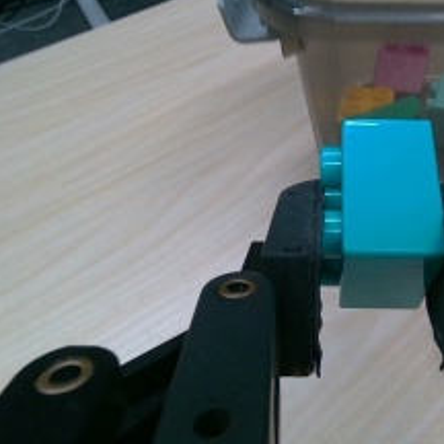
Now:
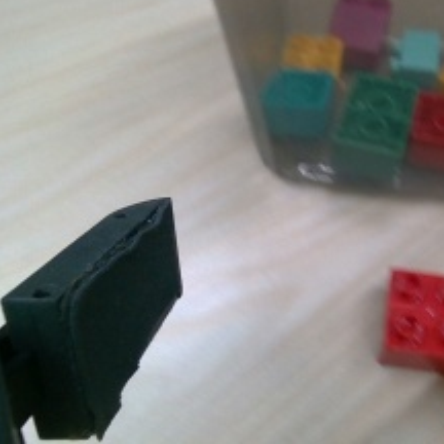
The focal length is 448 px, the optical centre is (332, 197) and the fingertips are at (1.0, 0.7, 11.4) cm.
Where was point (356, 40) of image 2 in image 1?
[401, 84]
